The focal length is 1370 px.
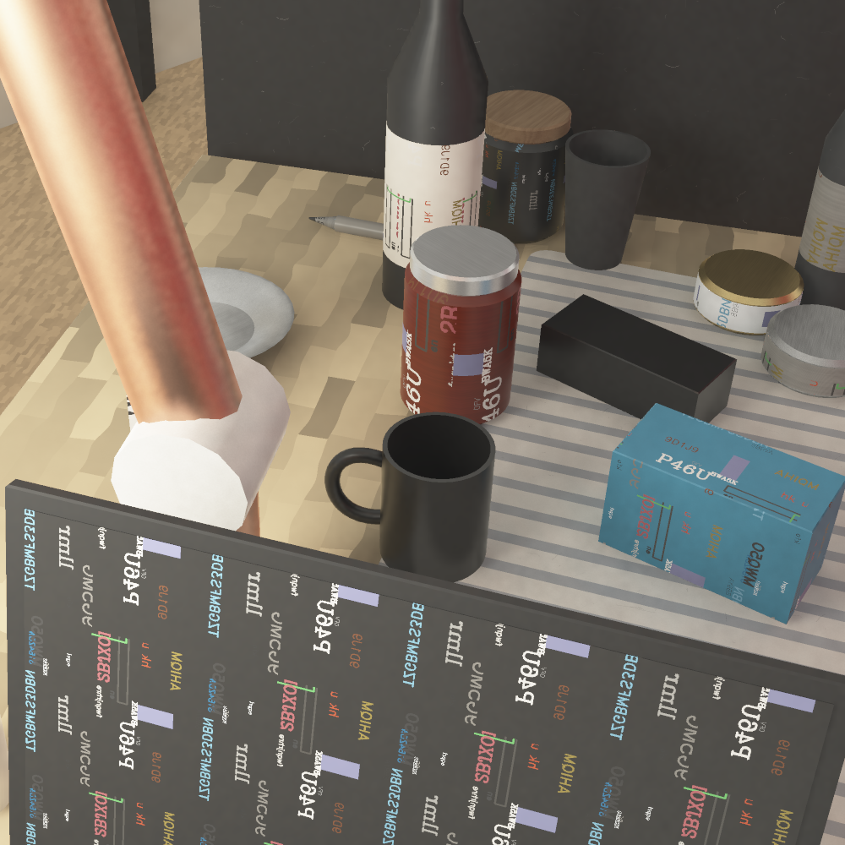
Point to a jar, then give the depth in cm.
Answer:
(524, 165), 116.0 cm

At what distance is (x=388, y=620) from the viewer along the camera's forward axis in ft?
1.83

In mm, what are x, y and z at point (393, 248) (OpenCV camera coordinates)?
(-23, -138, 1095)

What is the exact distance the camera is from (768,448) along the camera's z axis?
863mm

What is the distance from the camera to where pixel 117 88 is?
0.59 meters

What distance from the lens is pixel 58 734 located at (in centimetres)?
62.8

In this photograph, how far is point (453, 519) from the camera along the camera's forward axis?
0.83 metres

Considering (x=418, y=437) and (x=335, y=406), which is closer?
(x=418, y=437)

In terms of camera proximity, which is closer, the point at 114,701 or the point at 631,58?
the point at 114,701

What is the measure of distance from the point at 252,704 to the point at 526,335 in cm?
56.0

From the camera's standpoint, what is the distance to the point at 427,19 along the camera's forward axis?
3.256 feet

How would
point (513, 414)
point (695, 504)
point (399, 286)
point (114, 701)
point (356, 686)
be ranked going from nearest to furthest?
point (356, 686), point (114, 701), point (695, 504), point (513, 414), point (399, 286)

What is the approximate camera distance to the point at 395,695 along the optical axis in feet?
1.87

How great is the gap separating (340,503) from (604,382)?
9.76 inches

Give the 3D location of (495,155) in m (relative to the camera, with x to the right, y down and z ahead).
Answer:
(0.062, -0.226, 1.163)

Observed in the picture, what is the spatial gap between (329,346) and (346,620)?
0.53 metres

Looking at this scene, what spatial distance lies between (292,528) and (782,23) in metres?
0.63

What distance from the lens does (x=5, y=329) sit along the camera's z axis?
101.77 inches
